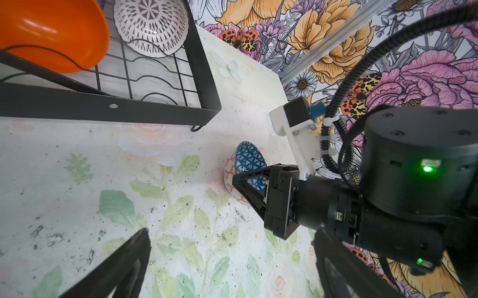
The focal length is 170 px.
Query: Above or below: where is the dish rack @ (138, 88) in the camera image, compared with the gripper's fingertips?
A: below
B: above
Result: B
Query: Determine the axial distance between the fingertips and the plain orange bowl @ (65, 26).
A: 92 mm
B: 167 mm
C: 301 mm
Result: B
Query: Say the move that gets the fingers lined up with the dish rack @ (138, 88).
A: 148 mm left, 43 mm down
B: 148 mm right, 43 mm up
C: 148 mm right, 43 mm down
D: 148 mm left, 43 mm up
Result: D
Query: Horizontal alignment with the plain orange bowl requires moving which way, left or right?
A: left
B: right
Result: A
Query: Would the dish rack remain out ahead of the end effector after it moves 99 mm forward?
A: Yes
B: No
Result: A
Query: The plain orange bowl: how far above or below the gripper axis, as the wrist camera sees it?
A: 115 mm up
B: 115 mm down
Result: A
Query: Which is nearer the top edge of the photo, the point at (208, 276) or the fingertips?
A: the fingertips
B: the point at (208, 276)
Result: A
